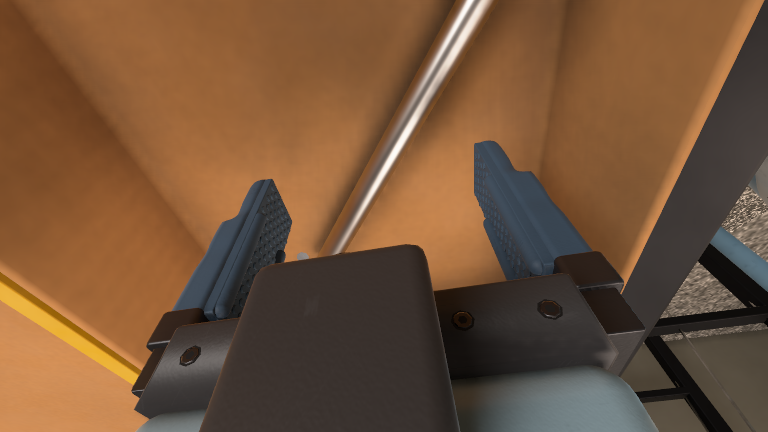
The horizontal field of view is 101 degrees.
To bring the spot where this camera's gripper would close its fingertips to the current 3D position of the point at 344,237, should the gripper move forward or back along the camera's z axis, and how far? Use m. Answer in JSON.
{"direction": "forward", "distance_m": 0.050}

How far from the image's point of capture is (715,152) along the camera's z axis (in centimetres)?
20.1

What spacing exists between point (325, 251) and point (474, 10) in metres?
0.16

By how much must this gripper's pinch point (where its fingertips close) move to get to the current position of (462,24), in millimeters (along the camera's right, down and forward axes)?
(37, -65, -24)

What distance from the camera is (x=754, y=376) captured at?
1617 mm

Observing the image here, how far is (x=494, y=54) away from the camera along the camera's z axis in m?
0.16

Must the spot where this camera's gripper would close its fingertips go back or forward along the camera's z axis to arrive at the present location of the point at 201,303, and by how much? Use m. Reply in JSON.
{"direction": "back", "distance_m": 0.061}

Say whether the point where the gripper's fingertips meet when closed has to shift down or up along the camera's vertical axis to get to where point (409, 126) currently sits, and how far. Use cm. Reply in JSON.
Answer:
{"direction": "up", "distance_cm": 3.0}

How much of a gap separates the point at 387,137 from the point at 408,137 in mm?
11

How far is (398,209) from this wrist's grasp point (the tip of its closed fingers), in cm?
5.9

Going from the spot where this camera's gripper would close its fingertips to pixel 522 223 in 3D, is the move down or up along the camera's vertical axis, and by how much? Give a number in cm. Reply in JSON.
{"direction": "down", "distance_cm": 1.7}

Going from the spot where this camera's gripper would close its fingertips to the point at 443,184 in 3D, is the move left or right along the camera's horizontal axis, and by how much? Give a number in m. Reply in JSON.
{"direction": "right", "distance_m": 0.042}

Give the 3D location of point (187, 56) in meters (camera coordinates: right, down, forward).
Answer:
(-0.093, -0.075, 0.151)

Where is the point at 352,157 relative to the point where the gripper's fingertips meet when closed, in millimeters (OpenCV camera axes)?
(-15, -19, 31)

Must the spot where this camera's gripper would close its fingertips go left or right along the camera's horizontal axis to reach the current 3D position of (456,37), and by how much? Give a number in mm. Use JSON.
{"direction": "right", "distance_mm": 35}

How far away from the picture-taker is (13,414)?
39.6cm

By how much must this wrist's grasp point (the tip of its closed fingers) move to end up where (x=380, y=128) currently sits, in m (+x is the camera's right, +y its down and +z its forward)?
(0.002, -0.033, 0.020)

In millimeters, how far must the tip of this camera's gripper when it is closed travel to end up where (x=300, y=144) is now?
56

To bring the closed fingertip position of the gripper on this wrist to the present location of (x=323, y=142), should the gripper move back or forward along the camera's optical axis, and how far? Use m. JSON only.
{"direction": "forward", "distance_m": 0.024}
